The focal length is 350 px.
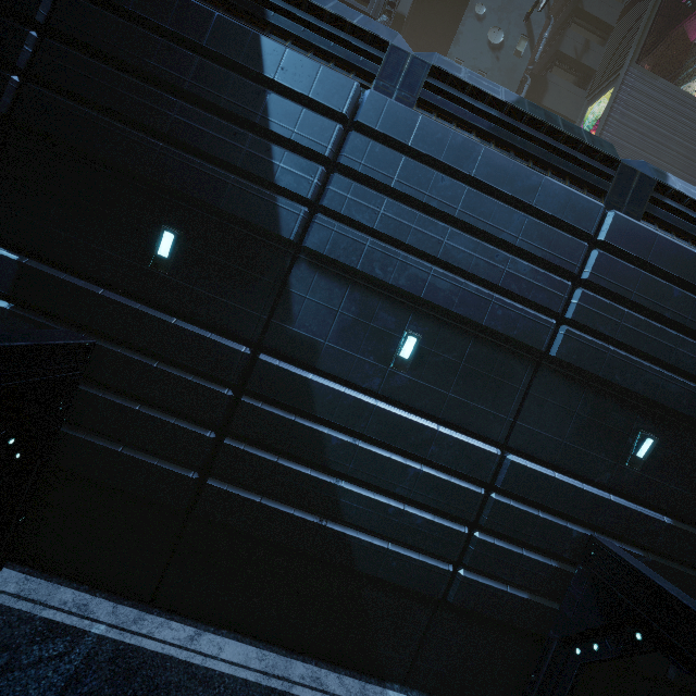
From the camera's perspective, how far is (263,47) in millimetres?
6988

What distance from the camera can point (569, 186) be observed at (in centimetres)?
810

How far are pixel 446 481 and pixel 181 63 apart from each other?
10.2m

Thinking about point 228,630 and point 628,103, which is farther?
point 628,103

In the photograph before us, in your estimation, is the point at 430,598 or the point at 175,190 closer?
the point at 175,190

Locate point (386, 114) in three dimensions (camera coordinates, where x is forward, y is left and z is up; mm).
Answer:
(7254, -805, 4862)

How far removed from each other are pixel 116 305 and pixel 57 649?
20.2 ft

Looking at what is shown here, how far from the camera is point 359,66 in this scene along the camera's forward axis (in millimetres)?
7609

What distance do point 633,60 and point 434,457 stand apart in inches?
1016

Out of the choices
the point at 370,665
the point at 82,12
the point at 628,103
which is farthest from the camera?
the point at 628,103

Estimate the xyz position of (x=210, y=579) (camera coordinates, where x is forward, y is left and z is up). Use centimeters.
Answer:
(754, 298, -500)

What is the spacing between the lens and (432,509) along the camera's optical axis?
26.0 feet

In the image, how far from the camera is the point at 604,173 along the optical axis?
8.26 metres

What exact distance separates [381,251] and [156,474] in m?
6.56

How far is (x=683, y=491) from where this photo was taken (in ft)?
27.7

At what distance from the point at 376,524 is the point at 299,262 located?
19.4 feet

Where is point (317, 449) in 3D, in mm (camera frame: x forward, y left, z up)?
(7410, 660, -2165)

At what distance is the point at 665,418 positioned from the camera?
27.3 ft

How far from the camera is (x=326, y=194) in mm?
7215

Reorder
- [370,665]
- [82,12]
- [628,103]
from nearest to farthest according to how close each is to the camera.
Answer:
[82,12] → [370,665] → [628,103]

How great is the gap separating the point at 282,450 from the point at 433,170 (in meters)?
6.78

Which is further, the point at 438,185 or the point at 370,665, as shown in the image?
the point at 370,665

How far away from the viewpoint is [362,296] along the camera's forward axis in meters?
7.58
